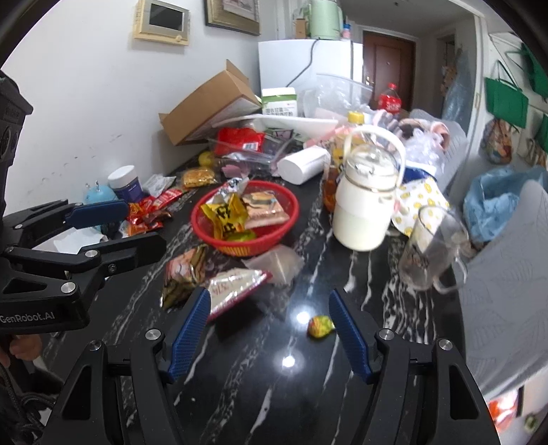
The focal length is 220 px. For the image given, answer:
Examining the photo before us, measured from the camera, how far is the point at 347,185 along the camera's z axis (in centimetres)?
29.7

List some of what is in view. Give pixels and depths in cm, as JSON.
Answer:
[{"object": "red basket", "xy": [292, 218], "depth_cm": 32.7}, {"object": "lollipop", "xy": [320, 325], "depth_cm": 22.9}, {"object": "red-and-white packet", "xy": [235, 285], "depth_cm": 23.6}, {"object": "striped packet", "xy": [184, 274], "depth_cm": 24.8}]

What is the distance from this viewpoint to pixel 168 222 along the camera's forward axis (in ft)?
1.412

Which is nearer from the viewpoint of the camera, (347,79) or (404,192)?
(404,192)

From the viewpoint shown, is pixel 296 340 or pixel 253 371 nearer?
pixel 253 371

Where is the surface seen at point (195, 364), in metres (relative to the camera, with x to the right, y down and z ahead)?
(-0.095, 0.170, 0.210)

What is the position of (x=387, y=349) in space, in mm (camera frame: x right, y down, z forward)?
(42, 46, 62)

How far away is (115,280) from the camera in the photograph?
0.306 meters

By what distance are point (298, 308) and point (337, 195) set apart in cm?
17.6

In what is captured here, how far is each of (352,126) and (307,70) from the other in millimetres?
747

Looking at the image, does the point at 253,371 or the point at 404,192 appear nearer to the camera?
the point at 253,371

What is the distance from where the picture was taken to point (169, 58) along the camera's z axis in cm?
48.5

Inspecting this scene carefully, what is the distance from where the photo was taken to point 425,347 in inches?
2.43

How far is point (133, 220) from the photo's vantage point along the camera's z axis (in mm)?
404

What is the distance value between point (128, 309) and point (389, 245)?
455 mm

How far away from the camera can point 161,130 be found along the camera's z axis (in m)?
0.569

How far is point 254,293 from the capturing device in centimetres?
29.4

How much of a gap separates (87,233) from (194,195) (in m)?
0.283
